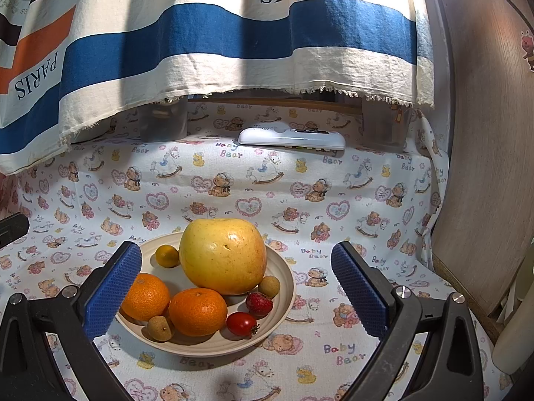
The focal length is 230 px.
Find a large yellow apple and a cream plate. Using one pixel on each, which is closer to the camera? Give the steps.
Large yellow apple: at (221, 251), depth ≈ 18.7 cm
Cream plate: at (223, 342), depth ≈ 15.7 cm
Comparison: 15.7 < 18.7
Answer: cream plate
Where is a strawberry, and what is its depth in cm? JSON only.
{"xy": [259, 303], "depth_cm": 18.2}
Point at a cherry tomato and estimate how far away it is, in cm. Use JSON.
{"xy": [242, 324], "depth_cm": 16.0}
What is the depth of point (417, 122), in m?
0.289
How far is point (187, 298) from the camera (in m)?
0.165
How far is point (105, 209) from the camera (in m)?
0.335
